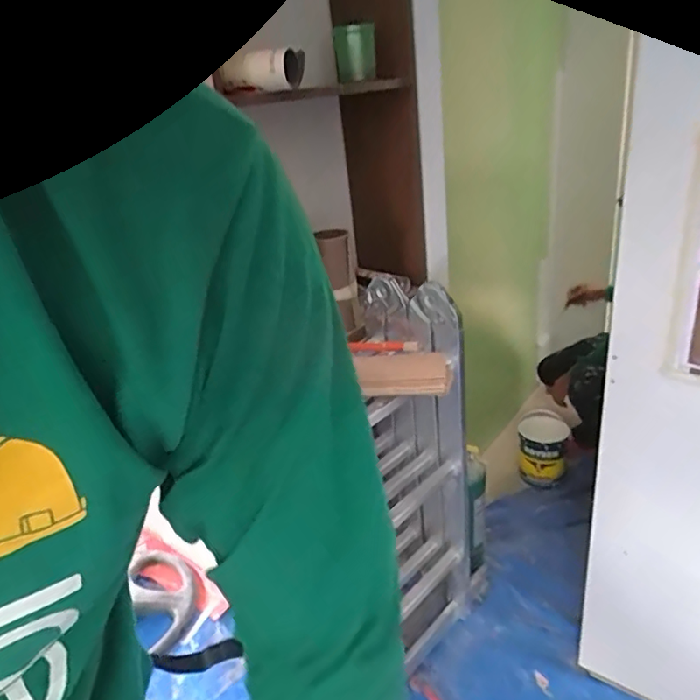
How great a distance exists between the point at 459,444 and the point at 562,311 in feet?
4.14

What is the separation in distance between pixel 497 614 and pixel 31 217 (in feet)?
5.67

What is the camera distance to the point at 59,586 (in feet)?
0.71

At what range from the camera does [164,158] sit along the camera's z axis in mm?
197

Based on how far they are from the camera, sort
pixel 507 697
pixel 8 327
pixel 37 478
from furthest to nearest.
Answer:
pixel 507 697 → pixel 37 478 → pixel 8 327

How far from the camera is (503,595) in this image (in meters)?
1.64

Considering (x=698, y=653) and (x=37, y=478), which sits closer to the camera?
(x=37, y=478)

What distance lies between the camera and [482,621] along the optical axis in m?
1.55

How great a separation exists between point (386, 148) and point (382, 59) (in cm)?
22.5

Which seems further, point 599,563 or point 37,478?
point 599,563

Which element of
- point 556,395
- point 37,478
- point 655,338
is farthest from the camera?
point 556,395

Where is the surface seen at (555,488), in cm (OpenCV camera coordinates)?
(71.6, 48.4, 190.7)

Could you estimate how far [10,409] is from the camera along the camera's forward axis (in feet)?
0.61

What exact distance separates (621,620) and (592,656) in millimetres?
139

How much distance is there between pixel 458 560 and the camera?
1441 millimetres

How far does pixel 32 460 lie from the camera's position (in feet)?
0.65

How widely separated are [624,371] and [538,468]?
101.2 cm

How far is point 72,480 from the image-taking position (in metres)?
0.21

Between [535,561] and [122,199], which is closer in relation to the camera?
[122,199]

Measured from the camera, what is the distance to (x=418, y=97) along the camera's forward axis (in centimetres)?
141.7

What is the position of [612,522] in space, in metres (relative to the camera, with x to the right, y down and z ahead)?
(0.588, 0.386, 1.223)

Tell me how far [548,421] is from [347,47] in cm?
138.4

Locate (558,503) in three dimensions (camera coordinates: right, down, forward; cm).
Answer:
(72.0, 53.0, 188.7)
